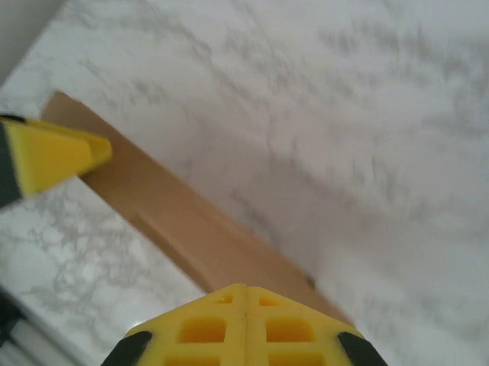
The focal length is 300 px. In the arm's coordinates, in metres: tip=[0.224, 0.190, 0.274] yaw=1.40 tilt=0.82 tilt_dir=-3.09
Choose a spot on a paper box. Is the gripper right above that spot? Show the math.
Paper box: at (192, 224)
Going straight down, the gripper lands at: (303, 301)
Gap right in the picture ≈ -0.064 m
Gap up in the picture ≈ 0.052 m
Picture right, in the arm's axes = (cos(yaw), sin(yaw)) = (cos(1.40), sin(1.40)) = (0.170, 0.985)
Picture up, in the arm's axes = (-sin(yaw), cos(yaw)) = (-0.985, 0.170)
Move = gap right × picture right + gap up × picture up = -0.064 × (0.170, 0.985) + 0.052 × (-0.985, 0.170) = (-0.062, -0.054) m
Goal = tip + move = (0.224, 0.190) + (-0.062, -0.054) = (0.162, 0.136) m
Length of the move = √((-0.062)² + (-0.054)²) = 0.082 m
Lined up (within 0.02 m)? 0.082 ≥ 0.02, so no
